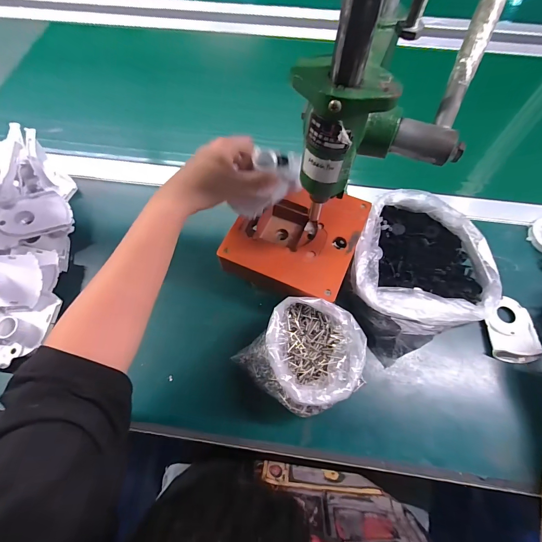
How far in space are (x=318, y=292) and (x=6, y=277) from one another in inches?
15.46

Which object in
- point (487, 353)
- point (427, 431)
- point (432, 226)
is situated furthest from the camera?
point (432, 226)

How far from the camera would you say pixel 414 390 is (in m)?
0.372

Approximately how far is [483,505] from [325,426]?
1.476 ft

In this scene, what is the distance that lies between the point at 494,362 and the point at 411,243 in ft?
0.591

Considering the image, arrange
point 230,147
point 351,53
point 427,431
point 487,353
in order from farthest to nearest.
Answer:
1. point 487,353
2. point 427,431
3. point 230,147
4. point 351,53

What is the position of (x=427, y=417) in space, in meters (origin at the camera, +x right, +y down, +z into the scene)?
(0.182, 0.170, 0.359)

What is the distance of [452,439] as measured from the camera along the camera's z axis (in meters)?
0.347

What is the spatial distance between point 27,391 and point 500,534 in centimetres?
74.2

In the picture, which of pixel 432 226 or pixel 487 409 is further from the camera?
pixel 432 226

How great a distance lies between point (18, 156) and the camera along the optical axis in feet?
1.398

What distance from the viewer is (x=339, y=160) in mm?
247

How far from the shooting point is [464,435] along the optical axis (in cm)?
34.8

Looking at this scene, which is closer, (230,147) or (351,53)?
(351,53)

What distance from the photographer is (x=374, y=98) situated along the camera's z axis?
0.200 meters

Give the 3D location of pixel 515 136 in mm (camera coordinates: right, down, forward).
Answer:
(638, -352, 806)

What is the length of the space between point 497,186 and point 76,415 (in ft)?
5.873

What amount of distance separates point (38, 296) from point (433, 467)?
20.05 inches

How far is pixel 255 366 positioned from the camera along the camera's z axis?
35.5cm

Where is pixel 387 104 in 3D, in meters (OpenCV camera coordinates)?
(0.077, -0.110, 0.204)

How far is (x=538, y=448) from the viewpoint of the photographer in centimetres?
33.8

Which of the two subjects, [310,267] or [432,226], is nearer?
[310,267]

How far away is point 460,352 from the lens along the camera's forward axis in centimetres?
39.2
